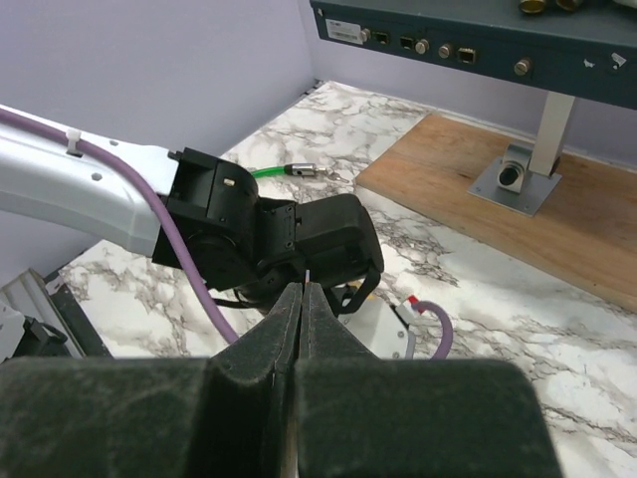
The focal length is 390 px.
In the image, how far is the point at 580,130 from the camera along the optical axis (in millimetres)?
593

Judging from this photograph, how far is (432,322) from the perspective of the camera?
482mm

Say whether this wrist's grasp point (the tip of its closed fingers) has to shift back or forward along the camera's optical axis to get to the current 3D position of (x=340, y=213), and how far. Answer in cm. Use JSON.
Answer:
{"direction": "forward", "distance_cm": 14.0}

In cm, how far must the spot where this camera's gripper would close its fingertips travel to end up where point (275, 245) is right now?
14.7

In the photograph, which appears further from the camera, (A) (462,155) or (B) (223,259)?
(A) (462,155)

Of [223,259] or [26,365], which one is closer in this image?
[26,365]

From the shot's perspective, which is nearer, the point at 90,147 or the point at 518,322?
the point at 90,147

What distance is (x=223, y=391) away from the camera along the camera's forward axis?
0.133ft

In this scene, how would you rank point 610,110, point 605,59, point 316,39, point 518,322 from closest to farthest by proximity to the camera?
1. point 605,59
2. point 518,322
3. point 610,110
4. point 316,39

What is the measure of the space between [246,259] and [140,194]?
0.080 metres

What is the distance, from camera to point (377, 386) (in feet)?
0.107

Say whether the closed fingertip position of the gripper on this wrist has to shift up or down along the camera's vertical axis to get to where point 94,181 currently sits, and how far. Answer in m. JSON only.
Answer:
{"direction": "up", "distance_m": 0.055}

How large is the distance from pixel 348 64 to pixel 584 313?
688 mm

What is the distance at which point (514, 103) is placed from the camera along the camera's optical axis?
65.9 centimetres

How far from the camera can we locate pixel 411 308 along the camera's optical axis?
0.358 m

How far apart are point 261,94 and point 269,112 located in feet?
0.161

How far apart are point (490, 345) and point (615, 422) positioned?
0.130 m

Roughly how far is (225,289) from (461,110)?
630mm

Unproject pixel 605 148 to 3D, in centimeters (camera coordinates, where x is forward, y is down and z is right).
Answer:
(58.1, -13.9, 42.9)

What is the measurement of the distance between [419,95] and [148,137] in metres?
0.543

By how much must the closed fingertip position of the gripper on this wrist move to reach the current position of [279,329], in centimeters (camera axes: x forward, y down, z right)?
(-5.2, 0.2, -0.4)

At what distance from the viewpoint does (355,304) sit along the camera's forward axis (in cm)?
33.5

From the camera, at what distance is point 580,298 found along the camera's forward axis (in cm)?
46.3

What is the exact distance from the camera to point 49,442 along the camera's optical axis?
0.030 metres

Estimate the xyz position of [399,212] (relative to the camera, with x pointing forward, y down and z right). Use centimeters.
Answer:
(61.2, -4.5, 12.3)

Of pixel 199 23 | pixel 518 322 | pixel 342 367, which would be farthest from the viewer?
pixel 199 23

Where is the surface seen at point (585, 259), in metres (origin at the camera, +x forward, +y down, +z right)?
(0.482, 0.023, 0.330)
